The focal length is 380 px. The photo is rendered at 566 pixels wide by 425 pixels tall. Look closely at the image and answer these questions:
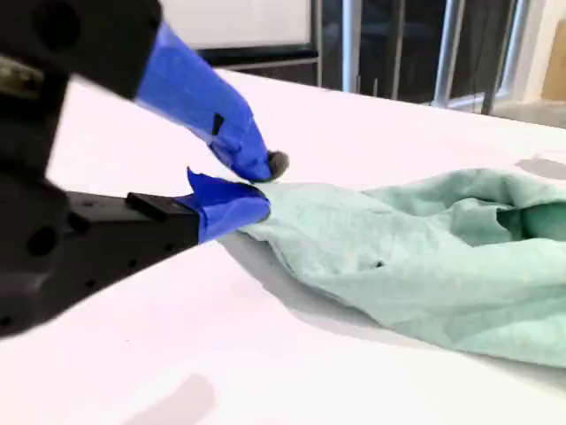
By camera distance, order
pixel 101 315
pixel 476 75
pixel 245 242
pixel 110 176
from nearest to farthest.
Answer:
pixel 101 315 < pixel 245 242 < pixel 110 176 < pixel 476 75

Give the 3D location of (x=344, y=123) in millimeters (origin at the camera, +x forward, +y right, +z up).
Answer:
(586, 64, 139)

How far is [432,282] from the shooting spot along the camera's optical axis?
144 millimetres

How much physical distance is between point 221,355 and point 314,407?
4.0 centimetres

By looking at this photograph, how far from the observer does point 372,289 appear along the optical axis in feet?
0.49

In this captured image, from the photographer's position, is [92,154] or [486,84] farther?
[486,84]

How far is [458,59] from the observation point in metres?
2.19

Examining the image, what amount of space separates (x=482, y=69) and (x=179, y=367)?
8.440 ft

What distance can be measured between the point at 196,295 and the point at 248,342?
4.1 centimetres

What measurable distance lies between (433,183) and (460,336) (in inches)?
5.37

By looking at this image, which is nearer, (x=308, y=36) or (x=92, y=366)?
(x=92, y=366)

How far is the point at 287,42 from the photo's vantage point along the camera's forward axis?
1.64 meters

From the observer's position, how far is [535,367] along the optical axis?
0.14 m

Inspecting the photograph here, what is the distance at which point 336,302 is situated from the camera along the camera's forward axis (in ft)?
0.56

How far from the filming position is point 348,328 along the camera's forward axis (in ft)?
0.51

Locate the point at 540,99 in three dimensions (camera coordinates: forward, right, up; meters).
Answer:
(2.598, 1.584, 0.774)

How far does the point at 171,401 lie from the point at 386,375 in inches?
2.81

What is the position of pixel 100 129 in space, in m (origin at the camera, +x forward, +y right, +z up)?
(0.510, -0.266, 0.109)

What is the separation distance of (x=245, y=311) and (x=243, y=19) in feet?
5.33

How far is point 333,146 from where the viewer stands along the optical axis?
0.45m

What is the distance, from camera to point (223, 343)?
0.15m

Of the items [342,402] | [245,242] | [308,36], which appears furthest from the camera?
[308,36]
